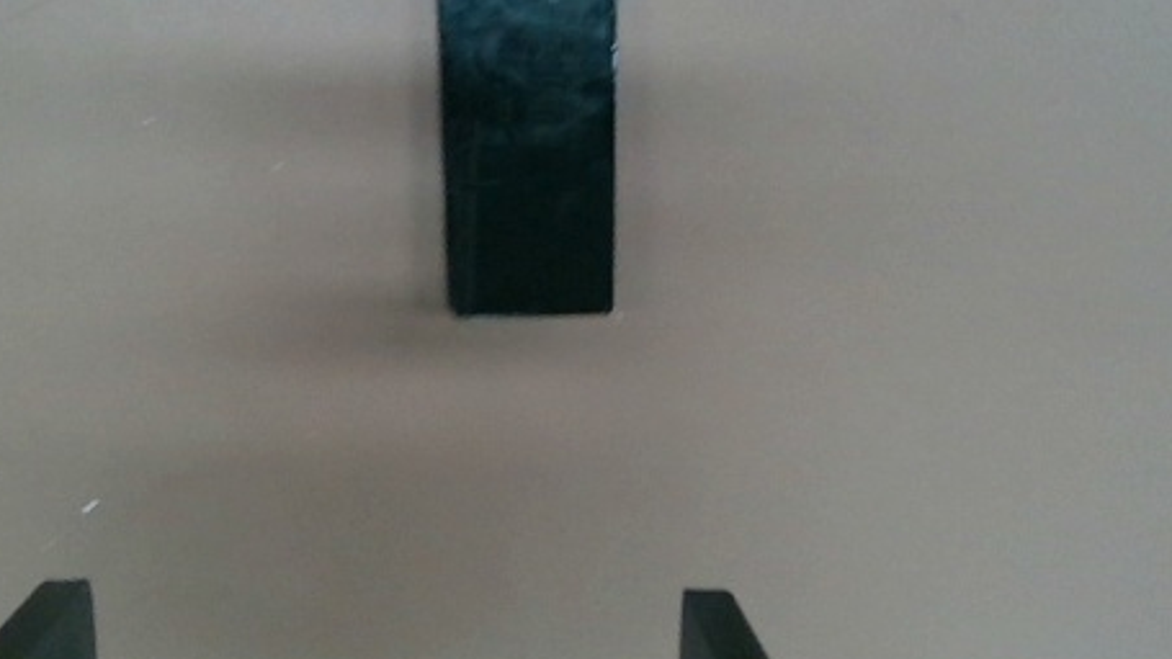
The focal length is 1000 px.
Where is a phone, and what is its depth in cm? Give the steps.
Location: (529, 124)
Endpoints: (441, 126), (614, 126)
Size in the image = 614 - 441 = 173 px
Real size ≈ 7.0 cm
Distance from the camera = focal length · real size / size in the image = 1000 · 7.0 / 173 = 40.5 cm
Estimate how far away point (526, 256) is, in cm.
42.1
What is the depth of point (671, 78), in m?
0.411
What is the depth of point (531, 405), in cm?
44.8
